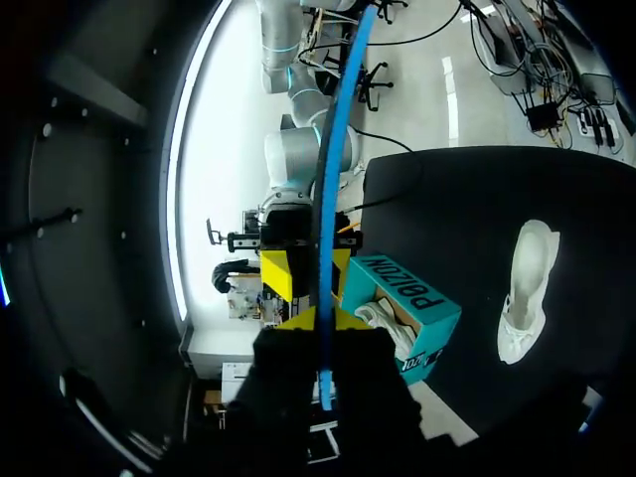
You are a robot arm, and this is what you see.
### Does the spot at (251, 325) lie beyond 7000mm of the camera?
no

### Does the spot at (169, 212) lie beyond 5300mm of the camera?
no

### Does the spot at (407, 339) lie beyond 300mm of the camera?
yes

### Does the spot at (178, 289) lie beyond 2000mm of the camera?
yes

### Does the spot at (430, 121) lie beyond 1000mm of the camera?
yes

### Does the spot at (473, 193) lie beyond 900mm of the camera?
no

